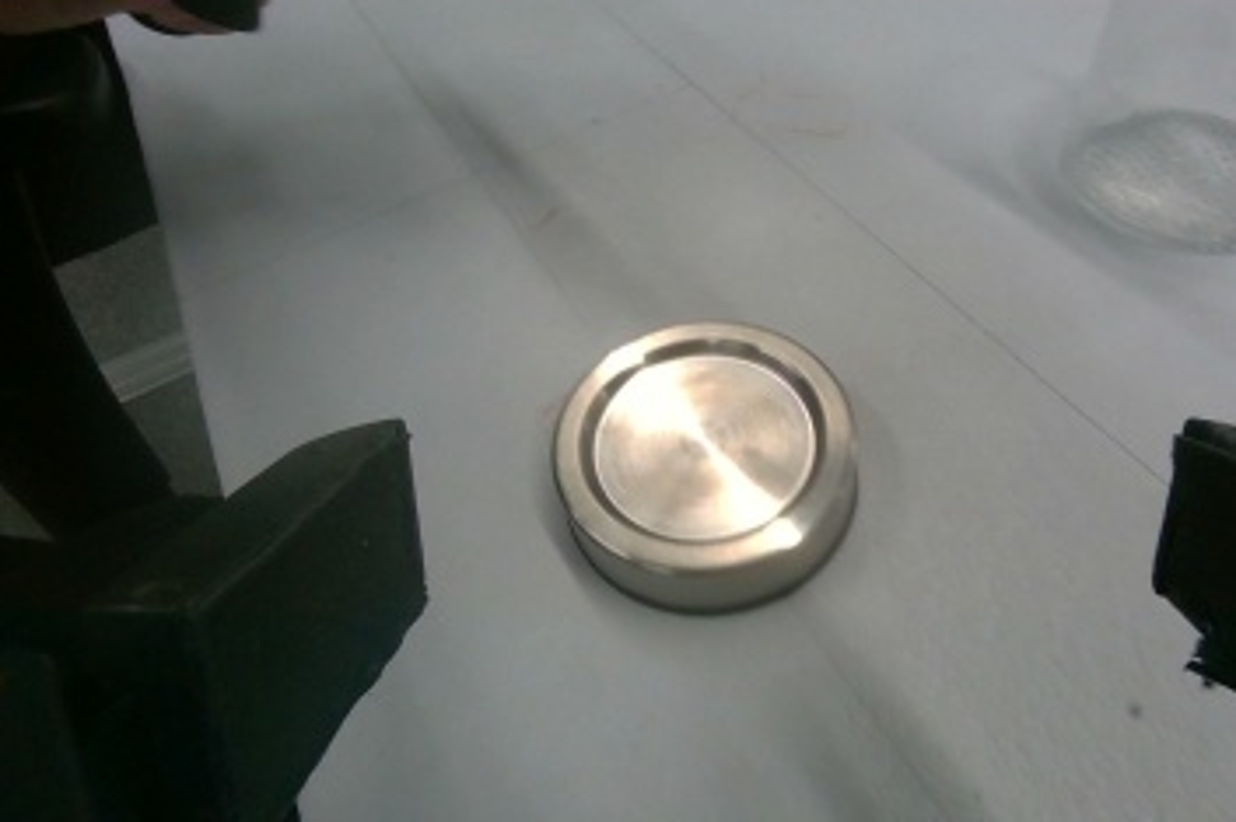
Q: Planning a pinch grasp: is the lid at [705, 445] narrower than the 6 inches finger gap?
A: Yes
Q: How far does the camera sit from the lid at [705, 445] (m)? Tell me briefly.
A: The distance between the lens and the lid at [705, 445] is 0.178 meters.
